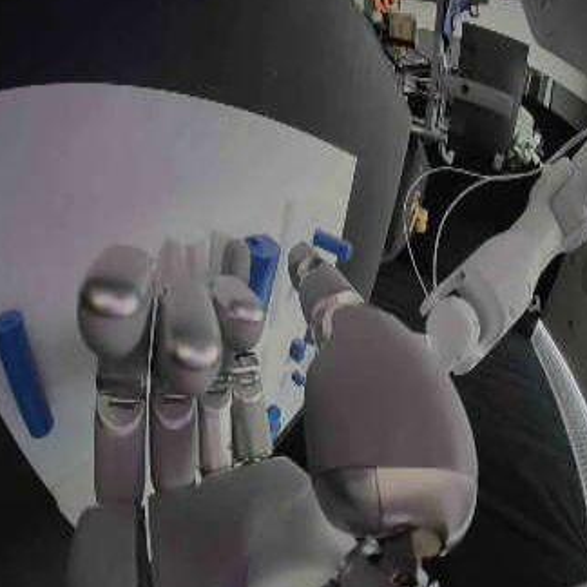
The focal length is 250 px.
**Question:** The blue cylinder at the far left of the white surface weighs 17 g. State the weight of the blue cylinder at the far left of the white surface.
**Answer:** It weighs 17 g.

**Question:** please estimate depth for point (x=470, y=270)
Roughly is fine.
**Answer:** 12 inches

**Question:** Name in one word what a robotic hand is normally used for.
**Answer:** Grasping

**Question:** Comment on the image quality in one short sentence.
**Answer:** The image is somewhat soft and grainy, with wide-angle distortion.

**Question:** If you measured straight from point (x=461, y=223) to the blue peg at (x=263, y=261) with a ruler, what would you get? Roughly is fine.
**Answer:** 114 inches

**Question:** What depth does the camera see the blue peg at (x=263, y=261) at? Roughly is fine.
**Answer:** 6 inches

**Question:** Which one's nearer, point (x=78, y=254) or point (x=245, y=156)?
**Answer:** Point (x=78, y=254)

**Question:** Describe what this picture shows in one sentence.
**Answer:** A grey robotic hand with curled fingers is held over a white surface with several blue cylindrical pieces on it, with a cluttered room in the background.

